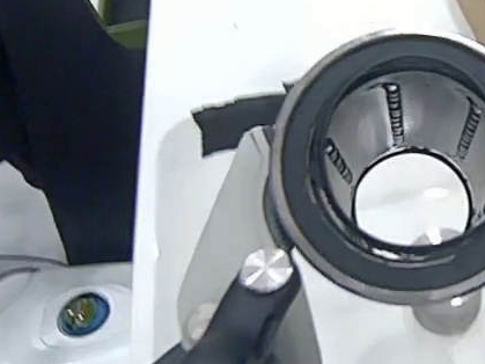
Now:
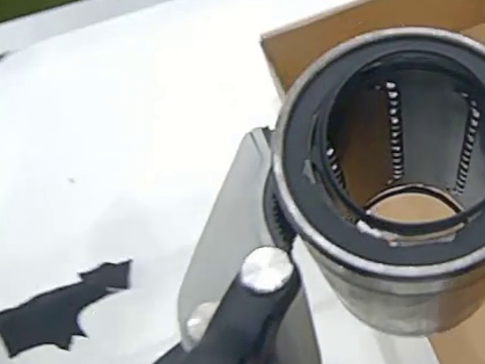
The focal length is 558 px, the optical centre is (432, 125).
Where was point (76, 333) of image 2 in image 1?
hidden
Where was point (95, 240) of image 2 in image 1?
[259, 80]
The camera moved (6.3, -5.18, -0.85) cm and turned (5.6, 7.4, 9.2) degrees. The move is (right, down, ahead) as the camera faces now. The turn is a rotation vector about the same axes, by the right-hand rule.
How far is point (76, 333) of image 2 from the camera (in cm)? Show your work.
In image 1: hidden, so can't triangulate
Depth by eye: about 26.4 cm
